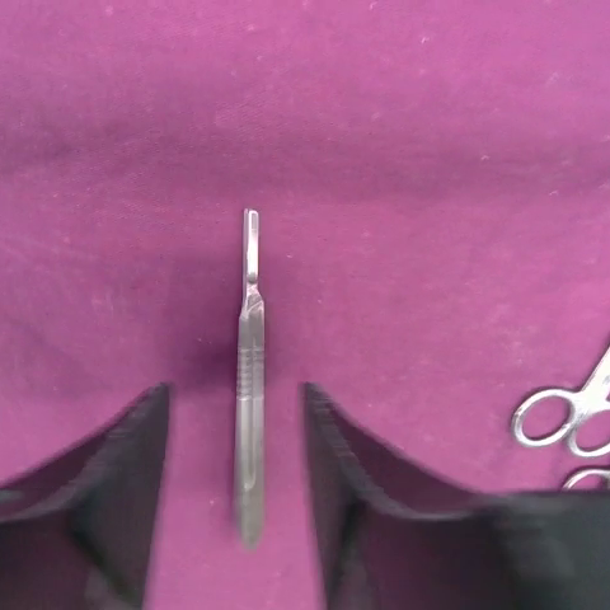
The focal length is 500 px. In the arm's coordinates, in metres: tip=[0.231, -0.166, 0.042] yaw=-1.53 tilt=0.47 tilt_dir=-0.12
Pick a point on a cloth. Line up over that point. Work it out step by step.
Cloth: at (447, 162)
Where the gripper would land: (234, 351)
Gap right in the image ≈ 0.068 m
Gap up in the image ≈ 0.064 m
Image right, in the arm's axes = (cos(yaw), sin(yaw)) = (cos(-1.53), sin(-1.53)) = (0.041, -0.999)
Image up, in the arm's axes = (-sin(yaw), cos(yaw)) = (0.999, 0.041)
Move = gap right × image right + gap up × image up = 0.068 × (0.041, -0.999) + 0.064 × (0.999, 0.041) = (0.067, -0.065) m
Target = tip + move = (0.231, -0.166) + (0.067, -0.065) = (0.298, -0.231) m
Distance to move = √(0.067² + (-0.065)²) = 0.093 m
Already lined up (within 0.02 m)? 0.093 ≥ 0.02, so no
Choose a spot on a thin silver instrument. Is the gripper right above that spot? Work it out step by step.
Thin silver instrument: at (249, 470)
Where the gripper would land: (234, 351)
Gap right in the image ≈ 0.006 m
Gap up in the image ≈ -0.052 m
Image right, in the arm's axes = (cos(yaw), sin(yaw)) = (cos(-1.53), sin(-1.53)) = (0.041, -0.999)
Image up, in the arm's axes = (-sin(yaw), cos(yaw)) = (0.999, 0.041)
Move = gap right × image right + gap up × image up = 0.006 × (0.041, -0.999) + (-0.052) × (0.999, 0.041) = (-0.052, -0.008) m
Target = tip + move = (0.231, -0.166) + (-0.052, -0.008) = (0.179, -0.174) m
Distance to move = √((-0.052)² + (-0.008)²) = 0.053 m
Lined up (within 0.02 m)? 0.053 ≥ 0.02, so no
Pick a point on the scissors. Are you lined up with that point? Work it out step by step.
Scissors: at (591, 400)
Where the gripper would land: (234, 351)
Gap right in the image ≈ 0.142 m
Gap up in the image ≈ -0.026 m
Image right, in the arm's axes = (cos(yaw), sin(yaw)) = (cos(-1.53), sin(-1.53)) = (0.041, -0.999)
Image up, in the arm's axes = (-sin(yaw), cos(yaw)) = (0.999, 0.041)
Move = gap right × image right + gap up × image up = 0.142 × (0.041, -0.999) + (-0.026) × (0.999, 0.041) = (-0.020, -0.143) m
Target = tip + move = (0.231, -0.166) + (-0.020, -0.143) = (0.211, -0.309) m
Distance to move = √((-0.020)² + (-0.143)²) = 0.144 m
Lined up (within 0.02 m)? 0.144 ≥ 0.02, so no
